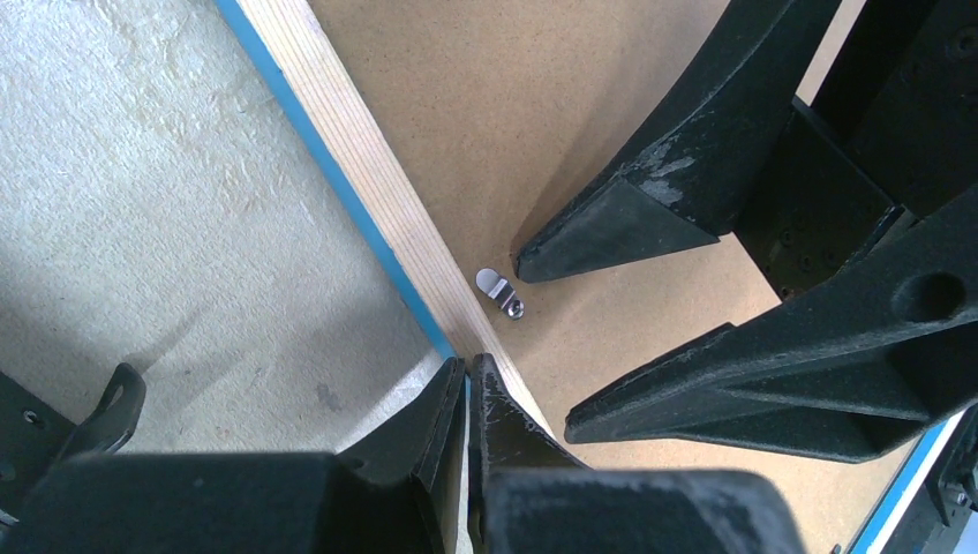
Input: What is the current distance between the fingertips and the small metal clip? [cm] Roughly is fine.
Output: 3
